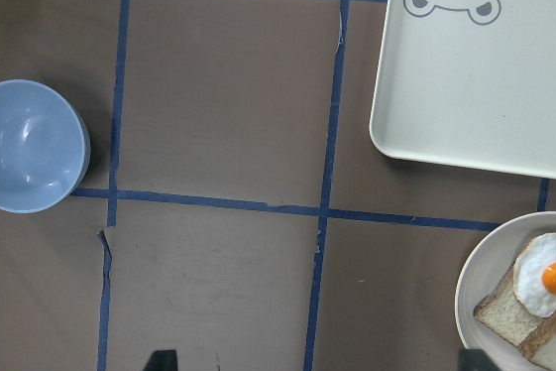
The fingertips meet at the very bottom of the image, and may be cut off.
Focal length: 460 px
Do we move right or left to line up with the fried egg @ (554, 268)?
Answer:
Right.
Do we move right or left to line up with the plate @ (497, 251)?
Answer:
Right.
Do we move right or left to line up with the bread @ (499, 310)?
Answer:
Right.
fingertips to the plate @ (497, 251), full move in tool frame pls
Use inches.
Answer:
9.0 in right, then 1.7 in down, then 13.8 in forward.
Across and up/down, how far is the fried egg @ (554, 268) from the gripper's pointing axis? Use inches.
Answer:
10.9 in right, then 2.2 in down.
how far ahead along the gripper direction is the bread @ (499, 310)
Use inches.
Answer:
13.1 in.
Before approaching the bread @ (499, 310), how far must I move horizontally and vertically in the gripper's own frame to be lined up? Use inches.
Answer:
8.9 in right, then 4.2 in down.
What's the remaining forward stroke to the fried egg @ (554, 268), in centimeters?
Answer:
32.2 cm.
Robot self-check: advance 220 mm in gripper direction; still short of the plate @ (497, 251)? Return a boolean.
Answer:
True
